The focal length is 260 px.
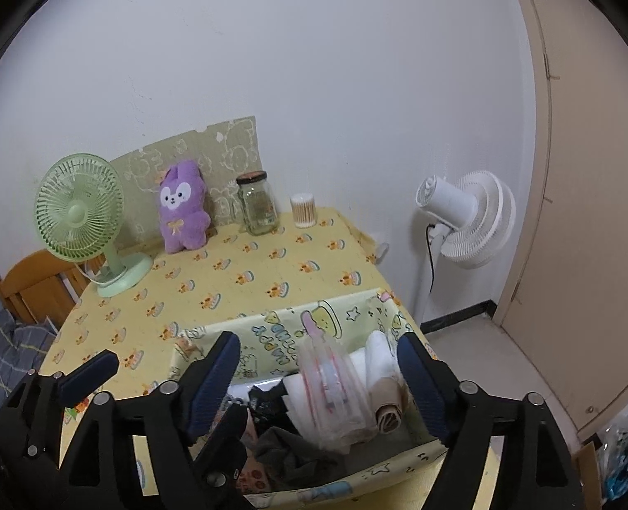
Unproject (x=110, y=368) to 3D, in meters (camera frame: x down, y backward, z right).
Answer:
(0.072, -0.115, -0.136)

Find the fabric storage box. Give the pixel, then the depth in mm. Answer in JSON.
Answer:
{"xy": [279, 320], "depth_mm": 212}

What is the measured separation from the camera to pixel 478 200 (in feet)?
1.850

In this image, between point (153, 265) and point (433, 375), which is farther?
point (153, 265)

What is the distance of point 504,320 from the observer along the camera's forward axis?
103.0 cm

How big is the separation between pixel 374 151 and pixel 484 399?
695 mm

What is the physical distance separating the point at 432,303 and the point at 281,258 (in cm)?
82.5

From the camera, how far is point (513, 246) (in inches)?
36.10

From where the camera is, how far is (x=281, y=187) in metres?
0.660

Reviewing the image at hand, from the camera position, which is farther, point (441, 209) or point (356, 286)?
point (441, 209)

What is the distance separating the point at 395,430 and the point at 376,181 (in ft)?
2.126

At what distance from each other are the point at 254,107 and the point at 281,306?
48.8 cm

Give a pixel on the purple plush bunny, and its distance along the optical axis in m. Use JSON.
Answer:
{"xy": [182, 207], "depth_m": 0.533}

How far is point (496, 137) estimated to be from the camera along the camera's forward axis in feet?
2.218

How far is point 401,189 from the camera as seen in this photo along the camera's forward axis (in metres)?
0.725

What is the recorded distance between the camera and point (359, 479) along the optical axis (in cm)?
9.1

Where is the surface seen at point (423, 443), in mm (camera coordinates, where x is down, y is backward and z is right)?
(151, -150, 89)

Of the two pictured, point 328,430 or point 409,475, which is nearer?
point 409,475

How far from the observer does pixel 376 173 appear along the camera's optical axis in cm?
68.8
